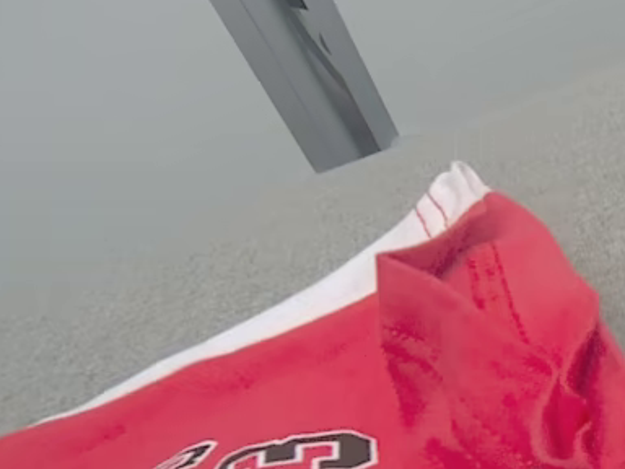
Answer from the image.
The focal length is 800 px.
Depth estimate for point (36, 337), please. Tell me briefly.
317 mm, roughly.

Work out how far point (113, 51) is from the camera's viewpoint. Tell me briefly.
Depth: 627 mm.

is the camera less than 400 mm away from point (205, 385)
yes

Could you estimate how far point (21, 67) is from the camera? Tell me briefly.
Depth: 642 mm.

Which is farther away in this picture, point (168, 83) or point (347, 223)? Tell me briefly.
Point (168, 83) is further away.

